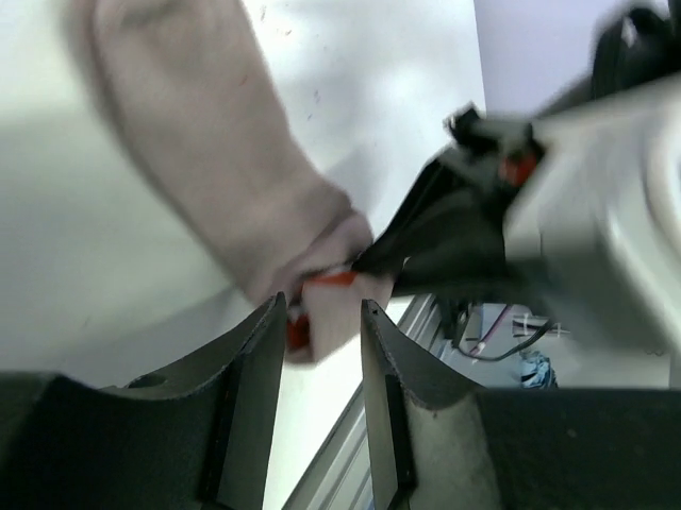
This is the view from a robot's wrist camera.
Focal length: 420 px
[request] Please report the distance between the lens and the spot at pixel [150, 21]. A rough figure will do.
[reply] 15 cm.
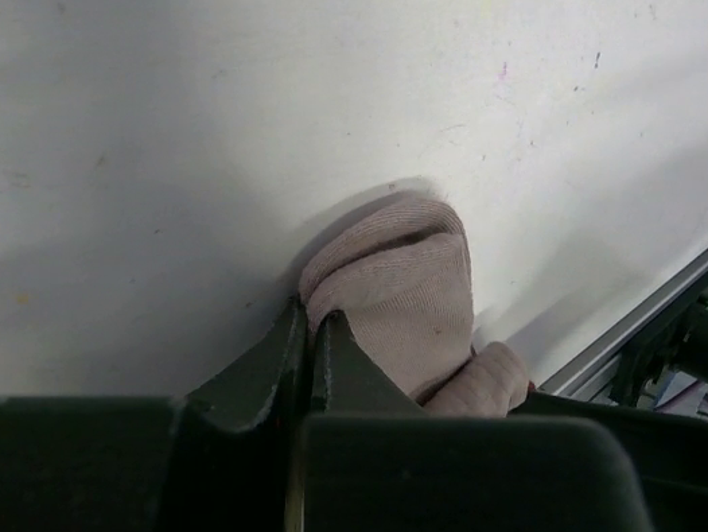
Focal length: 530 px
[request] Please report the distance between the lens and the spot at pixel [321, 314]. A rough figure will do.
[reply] 13 cm.
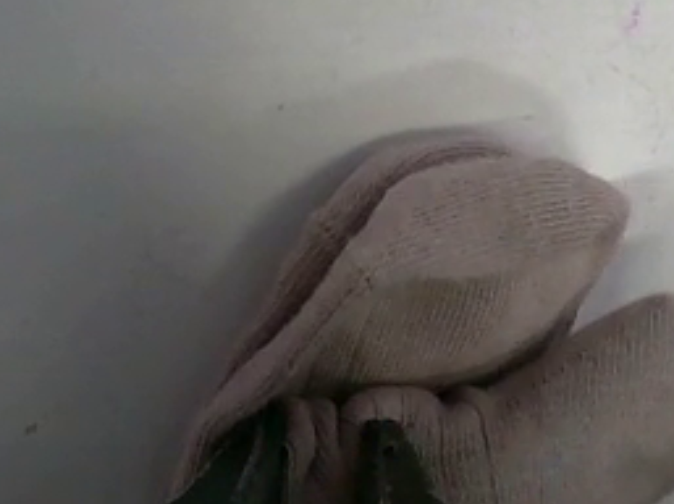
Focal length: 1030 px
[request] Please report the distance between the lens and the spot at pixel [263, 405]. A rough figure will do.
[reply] 14 cm.
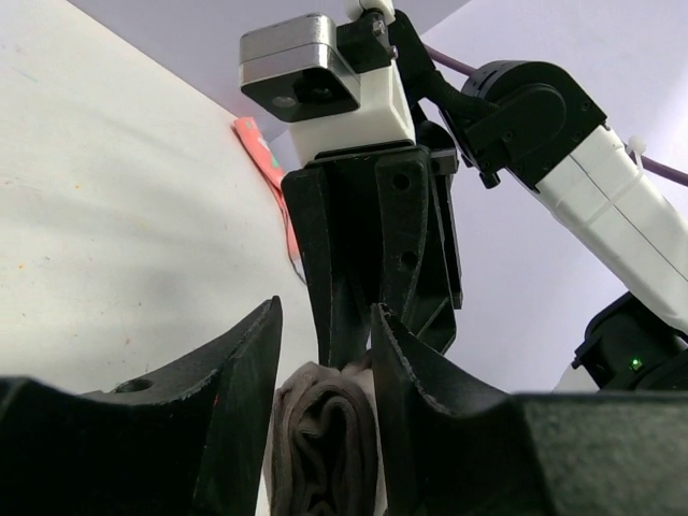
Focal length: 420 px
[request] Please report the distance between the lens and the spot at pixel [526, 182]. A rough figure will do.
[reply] 26 cm.
